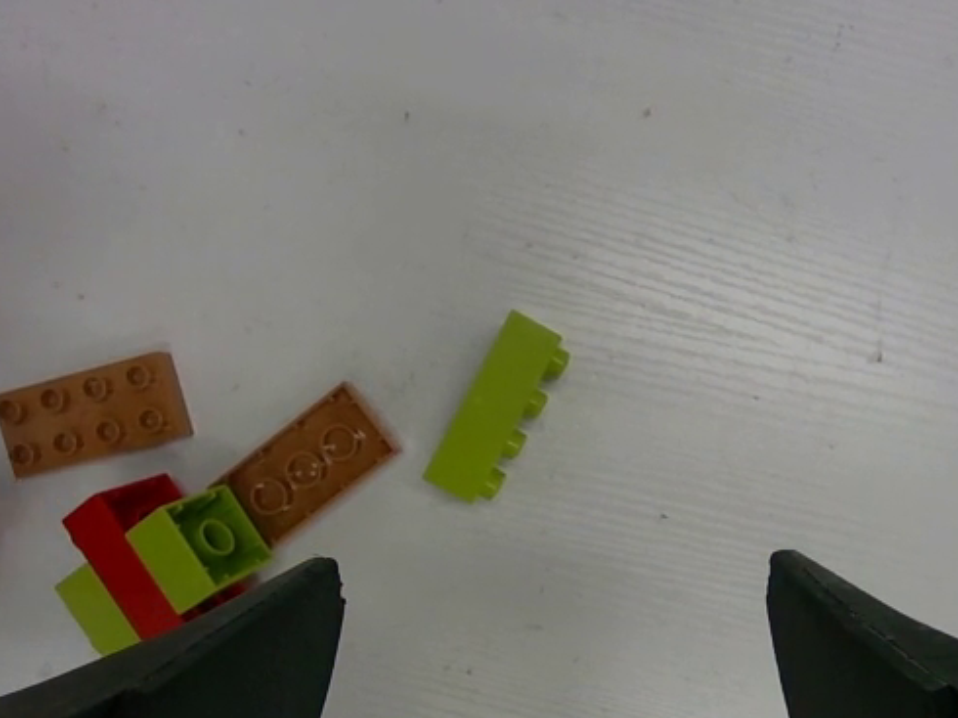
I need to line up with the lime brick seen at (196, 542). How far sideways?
left 12.1 cm

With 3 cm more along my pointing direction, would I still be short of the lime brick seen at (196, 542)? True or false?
true

